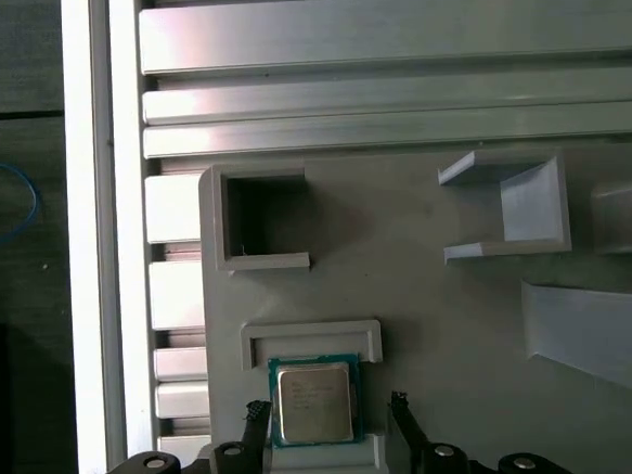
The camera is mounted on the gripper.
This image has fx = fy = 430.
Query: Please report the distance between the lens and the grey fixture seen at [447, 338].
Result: 18.9 centimeters
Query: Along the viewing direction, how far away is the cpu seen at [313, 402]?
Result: 17.2 centimeters
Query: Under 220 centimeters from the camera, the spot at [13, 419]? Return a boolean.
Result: true
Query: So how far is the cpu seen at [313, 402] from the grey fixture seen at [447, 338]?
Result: 6.5 centimeters
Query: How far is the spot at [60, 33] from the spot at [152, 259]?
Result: 116.7 centimeters
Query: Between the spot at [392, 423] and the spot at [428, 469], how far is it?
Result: 3.4 centimeters
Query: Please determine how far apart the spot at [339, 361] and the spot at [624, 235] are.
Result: 12.9 centimeters
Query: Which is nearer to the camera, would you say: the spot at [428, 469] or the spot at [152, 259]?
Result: the spot at [428, 469]
